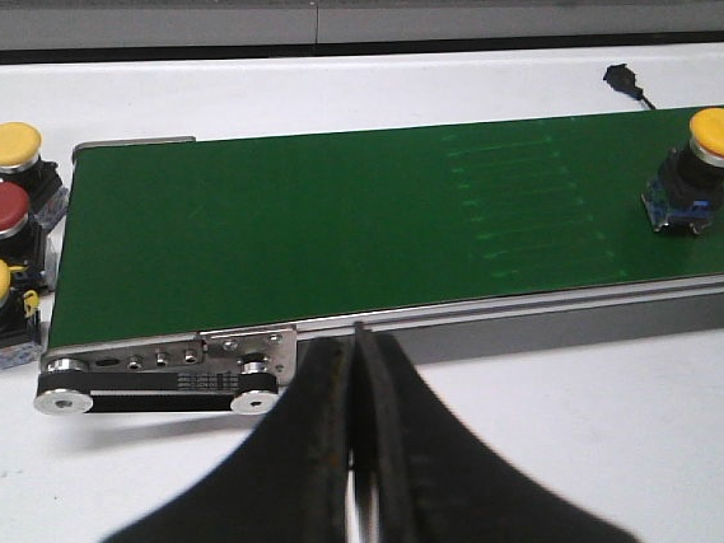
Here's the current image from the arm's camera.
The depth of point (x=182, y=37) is 22.4 in.
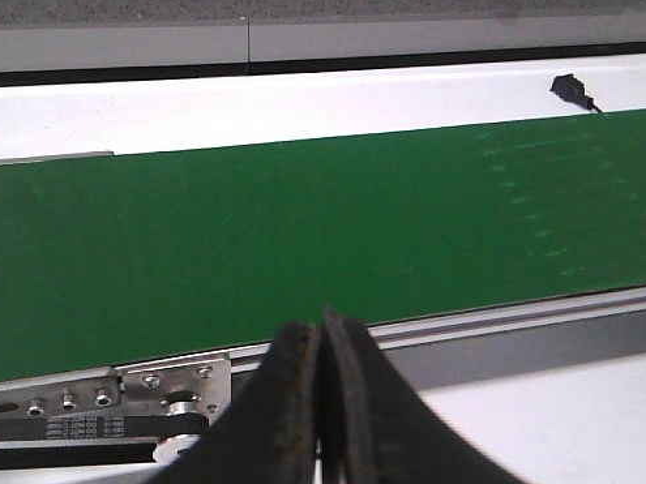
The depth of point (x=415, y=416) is 3.2 in.
